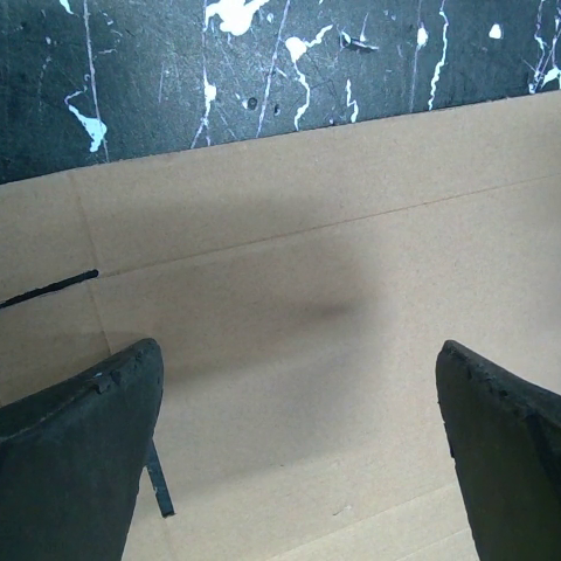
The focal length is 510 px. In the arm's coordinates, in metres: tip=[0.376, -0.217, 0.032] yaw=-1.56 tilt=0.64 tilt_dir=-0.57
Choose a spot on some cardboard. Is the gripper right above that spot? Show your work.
Cardboard: pixel (310, 281)
Going straight down, the gripper lands at: (279, 324)
Gap right in the image ≈ 0.010 m
Gap up in the image ≈ 0.013 m
Image right, in the arm's axes = (cos(yaw), sin(yaw)) = (cos(-1.56), sin(-1.56)) = (0.011, -1.000)
Image up, in the arm's axes = (-sin(yaw), cos(yaw)) = (1.000, 0.011)
Move = gap right · image right + gap up · image up = 0.010 · (0.011, -1.000) + 0.013 · (1.000, 0.011) = (0.013, -0.010) m
Goal = tip + move = (0.376, -0.217) + (0.013, -0.010) = (0.389, -0.227) m
Distance to move = √(0.013² + (-0.010)²) = 0.016 m
Lined up (within 0.02 m)? 0.016 < 0.02, so yes
